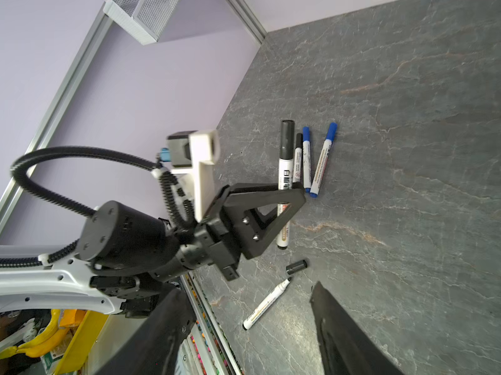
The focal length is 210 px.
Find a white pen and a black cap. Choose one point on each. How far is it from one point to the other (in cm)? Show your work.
White pen: pixel (281, 287), depth ≈ 35.7 cm
Black cap: pixel (287, 125), depth ≈ 19.7 cm
Offset in the image plane ≈ 21.8 cm
Depth offset = 35.7 - 19.7 = 16.0 cm
Distance = √(offset in the image plane² + depth offset²) = √(21.8² + 16.0²) = 27.0 cm
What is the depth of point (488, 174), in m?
0.243
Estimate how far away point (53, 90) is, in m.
0.516
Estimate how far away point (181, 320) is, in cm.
9.1
